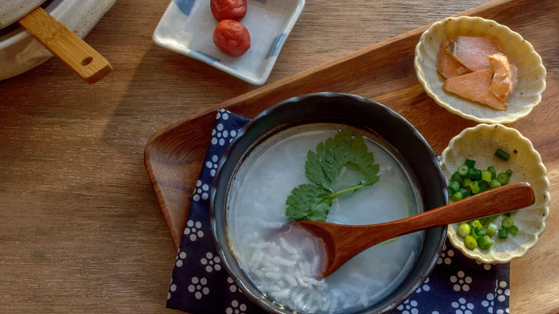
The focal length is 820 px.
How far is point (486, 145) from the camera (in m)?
0.54
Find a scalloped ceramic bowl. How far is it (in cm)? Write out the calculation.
Pixel: (521, 171)
Edge pixels: (486, 124), (519, 256)
Apparent size = sqrt((519 - 486)^2 + (256 - 124)^2) = 136 px
Actual size: about 8.8 cm
Depth = focal length * actual size / apparent size = 820 * 8.8 / 136 = 53.1 cm
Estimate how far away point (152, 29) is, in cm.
58.1
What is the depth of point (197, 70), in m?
0.57
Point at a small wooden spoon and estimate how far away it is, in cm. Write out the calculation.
Pixel: (439, 216)
Edge pixels: (325, 246), (532, 193)
Apparent size = sqrt((532 - 325)^2 + (246 - 193)^2) = 214 px
Actual size: about 11.8 cm
Depth = focal length * actual size / apparent size = 820 * 11.8 / 214 = 45.2 cm
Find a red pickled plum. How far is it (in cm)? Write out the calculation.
Pixel: (231, 38)
Edge pixels: (217, 24), (246, 51)
Apparent size = sqrt((246 - 217)^2 + (51 - 24)^2) = 40 px
Actual size: about 2.7 cm
Depth = focal length * actual size / apparent size = 820 * 2.7 / 40 = 55.4 cm
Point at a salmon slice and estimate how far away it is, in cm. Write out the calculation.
Pixel: (475, 88)
Edge pixels: (449, 78), (507, 105)
Apparent size = sqrt((507 - 449)^2 + (105 - 78)^2) = 64 px
Actual size: about 4.3 cm
Depth = focal length * actual size / apparent size = 820 * 4.3 / 64 = 55.1 cm
